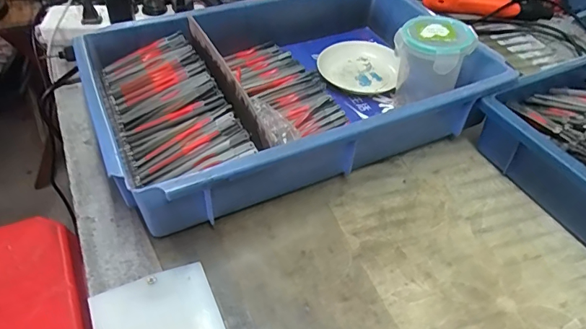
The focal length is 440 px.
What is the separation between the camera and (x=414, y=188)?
47.3cm

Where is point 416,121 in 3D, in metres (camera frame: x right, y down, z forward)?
(0.126, -0.044, 0.451)

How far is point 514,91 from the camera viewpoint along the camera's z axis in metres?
0.489

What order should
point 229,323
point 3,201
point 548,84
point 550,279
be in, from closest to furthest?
point 229,323, point 550,279, point 548,84, point 3,201

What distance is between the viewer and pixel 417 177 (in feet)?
1.586

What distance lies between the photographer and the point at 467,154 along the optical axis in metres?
0.517

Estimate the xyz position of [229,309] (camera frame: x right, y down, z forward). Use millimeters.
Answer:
(-53, 121, 366)

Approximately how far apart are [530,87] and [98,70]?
514 mm

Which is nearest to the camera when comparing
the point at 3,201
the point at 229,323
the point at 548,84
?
the point at 229,323

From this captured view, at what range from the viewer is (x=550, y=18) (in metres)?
0.726

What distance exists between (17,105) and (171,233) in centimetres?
112.2

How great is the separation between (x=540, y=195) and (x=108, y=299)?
428 millimetres

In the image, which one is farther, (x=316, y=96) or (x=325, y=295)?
(x=316, y=96)

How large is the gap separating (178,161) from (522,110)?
363mm

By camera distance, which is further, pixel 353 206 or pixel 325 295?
pixel 353 206

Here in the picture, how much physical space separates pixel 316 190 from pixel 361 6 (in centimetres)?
33.7

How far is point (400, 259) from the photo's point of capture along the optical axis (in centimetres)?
41.1

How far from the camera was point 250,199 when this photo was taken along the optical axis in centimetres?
42.7

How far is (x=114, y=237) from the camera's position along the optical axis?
41.2cm

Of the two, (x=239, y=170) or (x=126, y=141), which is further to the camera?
(x=126, y=141)

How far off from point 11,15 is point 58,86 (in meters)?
0.440

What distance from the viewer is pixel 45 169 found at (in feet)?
3.949

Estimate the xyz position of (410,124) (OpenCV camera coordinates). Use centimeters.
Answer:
(12.0, -4.1, 45.0)
